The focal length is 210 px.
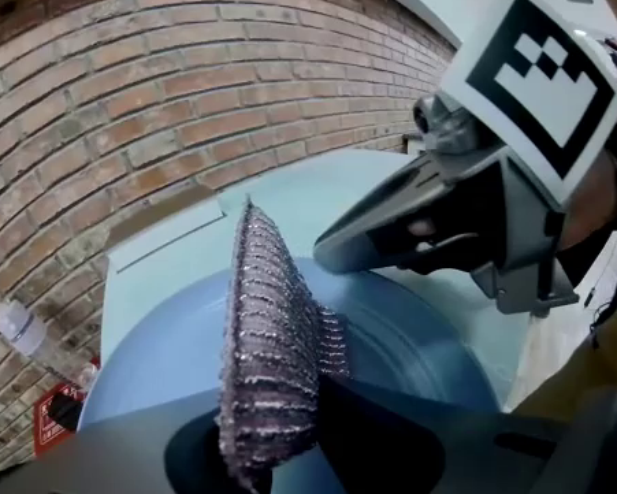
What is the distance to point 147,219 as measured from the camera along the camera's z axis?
12.62 inches

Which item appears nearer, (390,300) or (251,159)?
(390,300)

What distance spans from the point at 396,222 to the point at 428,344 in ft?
0.247

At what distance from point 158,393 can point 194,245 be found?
8.95 inches

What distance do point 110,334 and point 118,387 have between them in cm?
11.3

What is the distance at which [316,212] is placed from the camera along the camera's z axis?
0.325m

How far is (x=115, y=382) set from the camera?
3.64 inches

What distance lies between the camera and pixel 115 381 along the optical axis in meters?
0.093

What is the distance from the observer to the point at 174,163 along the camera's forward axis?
0.411m

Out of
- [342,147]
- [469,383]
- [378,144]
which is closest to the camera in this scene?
[469,383]

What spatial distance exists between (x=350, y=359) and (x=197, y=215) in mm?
333

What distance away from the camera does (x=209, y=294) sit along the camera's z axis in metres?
0.164

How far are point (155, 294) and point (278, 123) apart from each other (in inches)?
21.72

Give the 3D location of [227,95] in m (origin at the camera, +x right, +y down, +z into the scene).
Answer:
(-0.190, -0.381, 0.440)

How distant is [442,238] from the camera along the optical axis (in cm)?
10.1

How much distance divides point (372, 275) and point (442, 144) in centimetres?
9.4

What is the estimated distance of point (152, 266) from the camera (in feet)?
0.869

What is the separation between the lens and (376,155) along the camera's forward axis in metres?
0.624

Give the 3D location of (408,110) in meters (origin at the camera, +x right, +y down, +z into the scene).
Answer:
(0.560, -0.779, 1.027)

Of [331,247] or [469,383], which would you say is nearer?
[469,383]

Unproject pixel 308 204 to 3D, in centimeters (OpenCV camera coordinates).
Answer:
(0.0, -7.3, 35.6)

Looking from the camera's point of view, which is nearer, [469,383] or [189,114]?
[469,383]

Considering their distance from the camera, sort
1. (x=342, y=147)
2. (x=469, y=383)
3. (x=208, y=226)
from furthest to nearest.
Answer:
(x=342, y=147), (x=208, y=226), (x=469, y=383)
